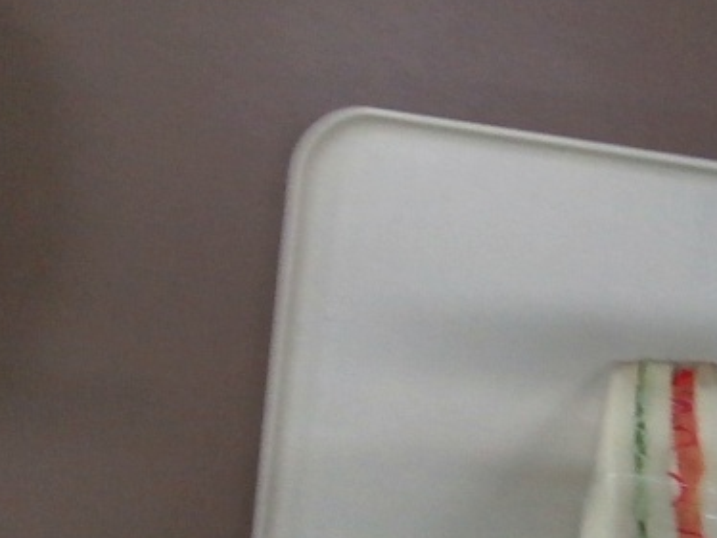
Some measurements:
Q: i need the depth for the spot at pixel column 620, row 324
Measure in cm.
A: About 32.7 cm.
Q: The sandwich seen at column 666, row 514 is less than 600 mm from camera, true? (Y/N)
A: Y.
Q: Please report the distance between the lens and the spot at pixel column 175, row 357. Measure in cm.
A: About 38.7 cm.
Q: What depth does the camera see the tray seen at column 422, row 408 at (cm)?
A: About 35.6 cm.
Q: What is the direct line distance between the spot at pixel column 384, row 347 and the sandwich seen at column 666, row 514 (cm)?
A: About 14.8 cm.
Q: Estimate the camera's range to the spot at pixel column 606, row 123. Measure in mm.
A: About 320 mm.
